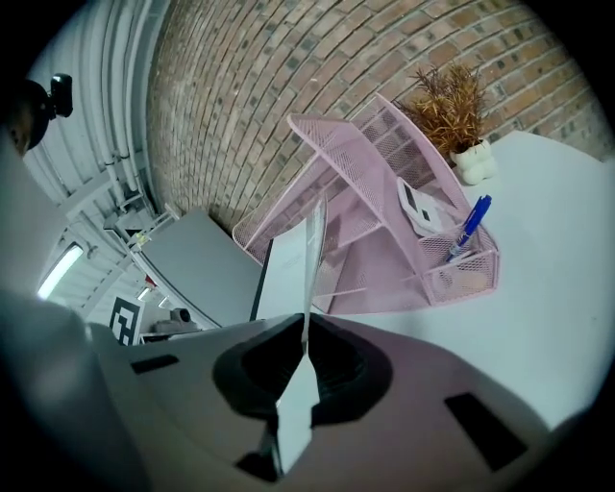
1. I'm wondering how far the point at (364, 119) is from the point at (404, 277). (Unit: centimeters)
about 45.1 centimeters
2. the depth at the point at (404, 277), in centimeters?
about 14.9 centimeters
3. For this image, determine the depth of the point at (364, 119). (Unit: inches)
about 13.2 inches
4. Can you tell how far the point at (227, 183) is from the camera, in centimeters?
about 72.5 centimeters
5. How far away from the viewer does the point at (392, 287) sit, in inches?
about 9.1 inches
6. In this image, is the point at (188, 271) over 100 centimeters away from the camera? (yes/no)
no
